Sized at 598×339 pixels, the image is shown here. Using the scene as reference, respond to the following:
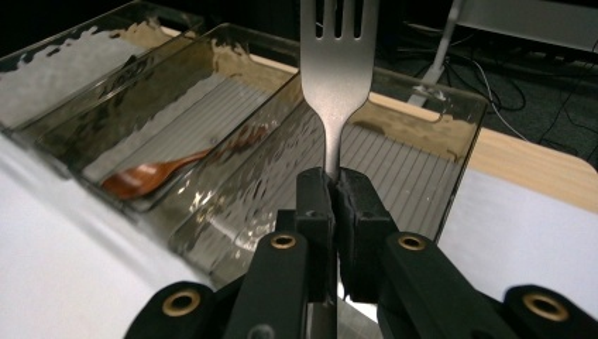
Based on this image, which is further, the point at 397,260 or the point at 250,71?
the point at 250,71

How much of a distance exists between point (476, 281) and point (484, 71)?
65.31 inches

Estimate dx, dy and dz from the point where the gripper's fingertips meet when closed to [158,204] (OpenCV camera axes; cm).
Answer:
(-11.1, 1.9, 11.1)

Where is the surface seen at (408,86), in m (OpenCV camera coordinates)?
(0.113, -0.085, 0.314)

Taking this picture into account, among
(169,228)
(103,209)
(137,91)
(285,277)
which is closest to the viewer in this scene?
(285,277)

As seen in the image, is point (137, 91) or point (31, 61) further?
point (31, 61)

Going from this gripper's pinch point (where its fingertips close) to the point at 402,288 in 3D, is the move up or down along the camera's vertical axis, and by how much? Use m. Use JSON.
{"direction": "down", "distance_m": 0.017}

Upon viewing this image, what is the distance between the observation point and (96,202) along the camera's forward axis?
32.2 cm

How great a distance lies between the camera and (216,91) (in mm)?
433

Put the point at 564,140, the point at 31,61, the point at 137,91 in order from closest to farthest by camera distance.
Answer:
the point at 137,91
the point at 31,61
the point at 564,140

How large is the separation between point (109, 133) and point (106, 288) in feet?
0.593

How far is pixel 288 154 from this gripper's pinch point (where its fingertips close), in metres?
0.203

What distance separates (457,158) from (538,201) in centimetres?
8.2

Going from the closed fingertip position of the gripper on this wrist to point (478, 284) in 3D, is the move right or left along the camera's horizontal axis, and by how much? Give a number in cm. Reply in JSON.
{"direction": "right", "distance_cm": 13.9}

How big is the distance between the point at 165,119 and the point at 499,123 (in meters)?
1.418

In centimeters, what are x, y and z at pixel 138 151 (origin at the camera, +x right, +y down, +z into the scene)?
(-19.1, -2.1, 36.5)

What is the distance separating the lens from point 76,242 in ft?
0.961

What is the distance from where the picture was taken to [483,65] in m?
1.603

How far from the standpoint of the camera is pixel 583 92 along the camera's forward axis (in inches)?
55.88

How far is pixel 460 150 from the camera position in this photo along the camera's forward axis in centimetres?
32.6

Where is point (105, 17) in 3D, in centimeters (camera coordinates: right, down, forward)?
(-28.7, -22.5, 45.1)

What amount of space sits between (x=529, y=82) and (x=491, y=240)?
1.627 meters

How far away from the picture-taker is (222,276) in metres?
0.262

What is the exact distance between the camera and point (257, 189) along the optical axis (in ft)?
0.956

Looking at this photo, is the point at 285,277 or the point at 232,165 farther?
the point at 232,165

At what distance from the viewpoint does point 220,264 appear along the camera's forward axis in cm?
26.9

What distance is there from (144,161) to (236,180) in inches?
5.64
